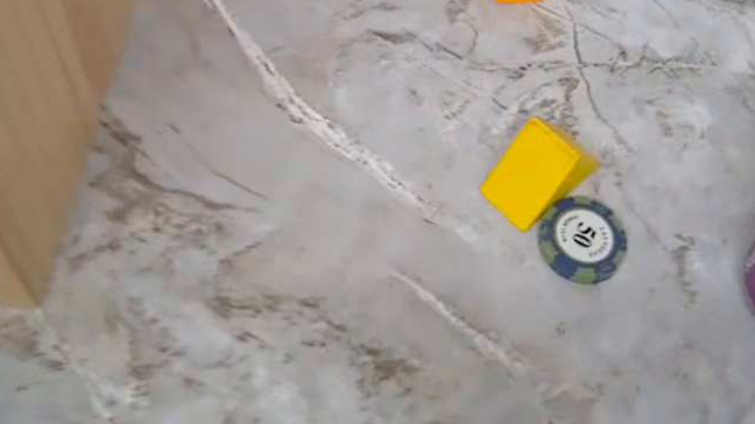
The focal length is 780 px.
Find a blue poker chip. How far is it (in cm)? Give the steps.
Pixel: (579, 231)
Endpoints: (545, 215), (619, 265)
Apparent size = √((619 - 545)² + (265 - 215)²) = 89 px
Real size ≈ 3.9 cm
Depth = focal length · real size / apparent size = 780 · 3.9 / 89 = 34.2 cm
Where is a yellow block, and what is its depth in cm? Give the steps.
Pixel: (540, 172)
Endpoints: (499, 209), (568, 140)
Apparent size = √((568 - 499)² + (209 - 140)²) = 98 px
Real size ≈ 4.3 cm
Depth = focal length · real size / apparent size = 780 · 4.3 / 98 = 34.2 cm
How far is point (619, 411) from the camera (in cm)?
31.4
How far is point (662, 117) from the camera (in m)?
0.41
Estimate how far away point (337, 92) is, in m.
0.39
